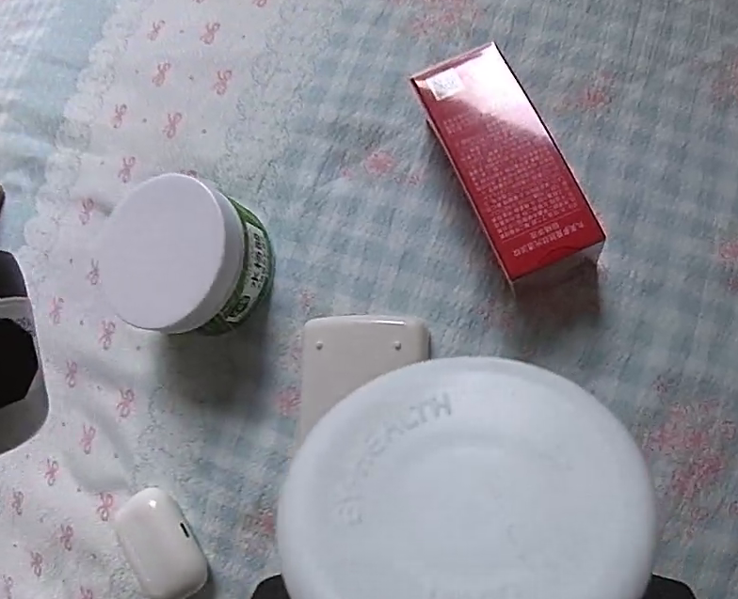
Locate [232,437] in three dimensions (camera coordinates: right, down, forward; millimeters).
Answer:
(-70, 67, 279)

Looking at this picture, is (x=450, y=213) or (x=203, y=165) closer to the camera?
(x=450, y=213)

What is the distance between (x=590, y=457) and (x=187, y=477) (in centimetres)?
25.7

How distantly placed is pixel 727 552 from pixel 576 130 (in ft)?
0.697

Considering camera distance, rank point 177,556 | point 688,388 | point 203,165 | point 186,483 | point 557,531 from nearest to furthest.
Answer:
point 557,531 < point 688,388 < point 177,556 < point 186,483 < point 203,165

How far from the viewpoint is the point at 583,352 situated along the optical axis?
0.241 metres

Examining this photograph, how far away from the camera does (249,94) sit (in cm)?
30.7

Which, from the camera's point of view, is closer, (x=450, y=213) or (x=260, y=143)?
(x=450, y=213)

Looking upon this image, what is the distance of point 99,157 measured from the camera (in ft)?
1.085

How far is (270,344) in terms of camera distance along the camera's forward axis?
28.2 centimetres

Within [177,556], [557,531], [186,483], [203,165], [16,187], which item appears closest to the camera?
[557,531]

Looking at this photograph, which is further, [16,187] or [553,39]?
[16,187]

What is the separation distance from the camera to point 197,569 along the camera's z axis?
10.21 inches

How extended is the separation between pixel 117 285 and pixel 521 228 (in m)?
0.178

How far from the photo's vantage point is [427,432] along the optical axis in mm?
75

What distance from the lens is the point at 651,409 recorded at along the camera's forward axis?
0.746ft

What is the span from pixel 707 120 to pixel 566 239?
0.384ft

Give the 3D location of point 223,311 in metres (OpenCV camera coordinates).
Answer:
(-0.066, 0.004, 0.256)

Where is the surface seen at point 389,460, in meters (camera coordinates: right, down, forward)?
(0.002, 0.021, 0.074)

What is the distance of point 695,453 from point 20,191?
1.430ft

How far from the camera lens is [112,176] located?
1.067 feet

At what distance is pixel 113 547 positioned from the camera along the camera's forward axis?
0.285 metres

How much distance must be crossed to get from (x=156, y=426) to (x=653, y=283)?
259 millimetres
